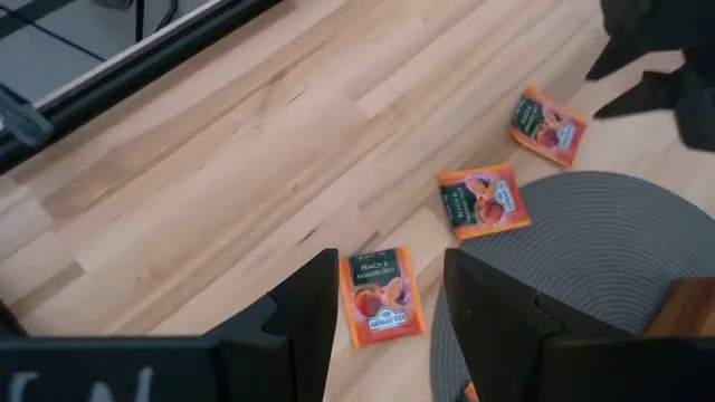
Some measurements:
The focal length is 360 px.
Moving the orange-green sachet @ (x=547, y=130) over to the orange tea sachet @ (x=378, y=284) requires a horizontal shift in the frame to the left.
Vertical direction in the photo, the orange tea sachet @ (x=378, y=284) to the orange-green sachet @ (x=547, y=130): up.
